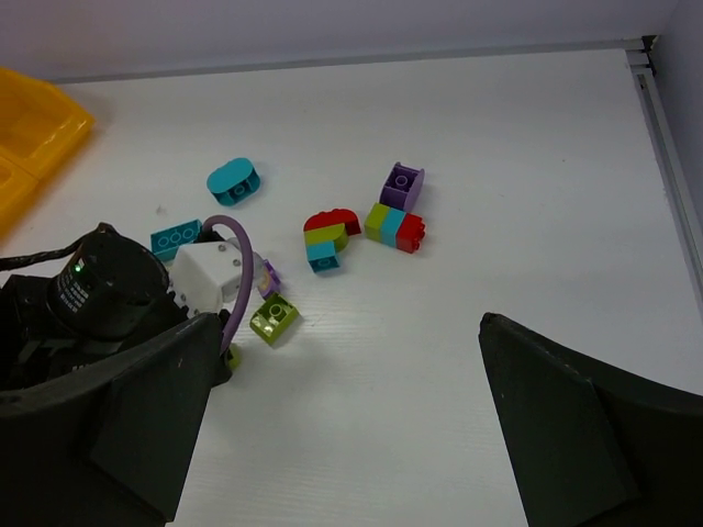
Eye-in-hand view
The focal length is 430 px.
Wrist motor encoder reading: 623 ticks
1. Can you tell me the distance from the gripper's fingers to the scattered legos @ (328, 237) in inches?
13.1
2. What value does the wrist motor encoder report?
623 ticks
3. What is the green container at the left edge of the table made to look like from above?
The container at the left edge is yellow-orange, not green, and it looks like an open tray.
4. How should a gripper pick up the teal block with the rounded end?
Close the fingers gently on its two opposite flat sides, keeping clear of the neighbouring blocks.
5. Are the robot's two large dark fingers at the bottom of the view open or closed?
They are open, with a wide gap between them.
